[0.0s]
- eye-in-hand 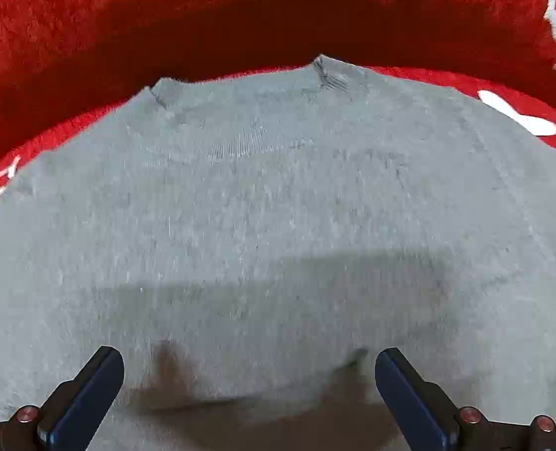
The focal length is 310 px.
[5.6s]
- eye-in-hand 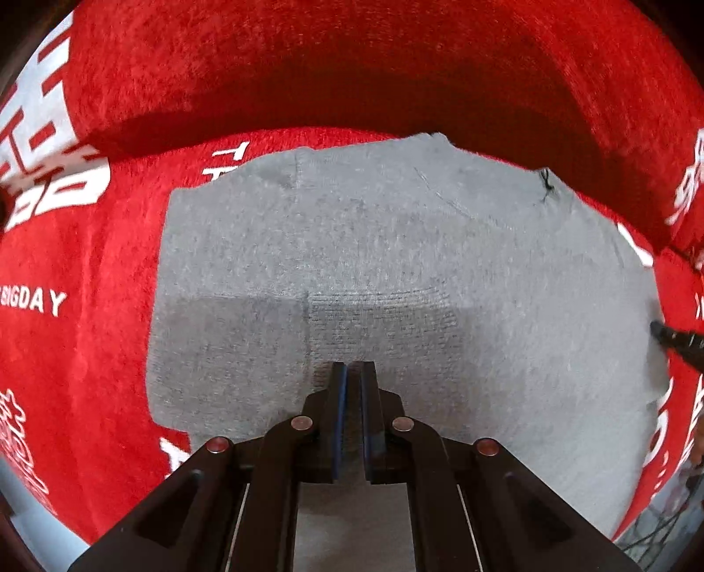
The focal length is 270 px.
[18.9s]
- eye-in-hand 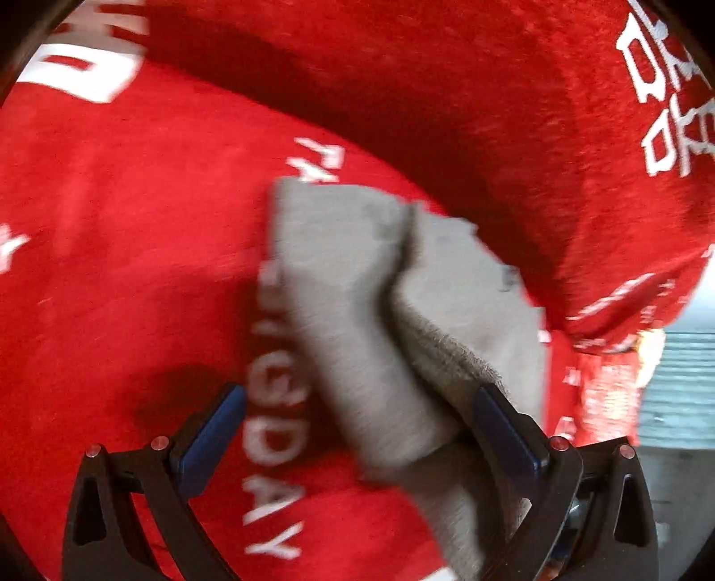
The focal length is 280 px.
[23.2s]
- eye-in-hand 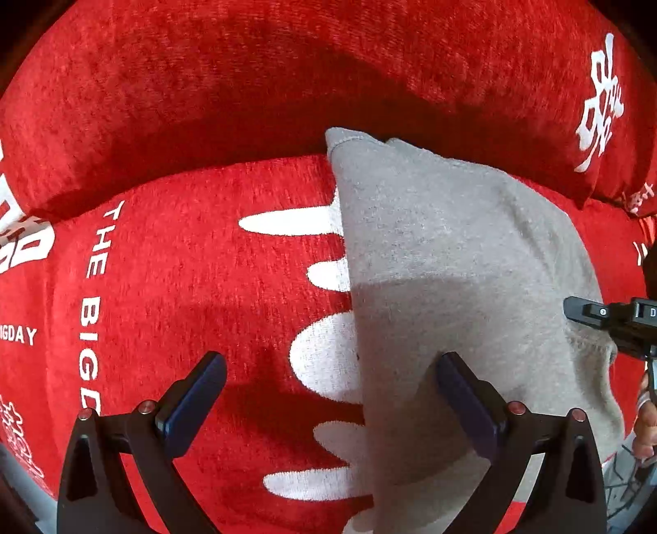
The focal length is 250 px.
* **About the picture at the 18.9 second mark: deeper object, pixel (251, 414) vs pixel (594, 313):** pixel (594, 313)
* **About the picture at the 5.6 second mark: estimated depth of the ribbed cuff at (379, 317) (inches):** 5.8
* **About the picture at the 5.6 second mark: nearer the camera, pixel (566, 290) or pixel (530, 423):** pixel (530, 423)
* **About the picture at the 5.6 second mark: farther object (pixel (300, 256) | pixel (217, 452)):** pixel (300, 256)
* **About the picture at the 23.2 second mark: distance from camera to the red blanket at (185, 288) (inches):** 6.4
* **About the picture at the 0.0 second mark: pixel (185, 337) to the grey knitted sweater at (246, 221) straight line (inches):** 2.8
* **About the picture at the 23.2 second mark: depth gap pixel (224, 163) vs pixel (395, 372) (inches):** 3.6
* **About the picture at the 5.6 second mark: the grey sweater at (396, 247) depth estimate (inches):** 6.5
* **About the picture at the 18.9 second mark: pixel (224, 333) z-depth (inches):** 5.3
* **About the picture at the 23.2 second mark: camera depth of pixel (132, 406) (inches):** 5.2
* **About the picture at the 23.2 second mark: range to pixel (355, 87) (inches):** 5.8
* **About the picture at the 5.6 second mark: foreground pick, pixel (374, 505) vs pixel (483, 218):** pixel (374, 505)
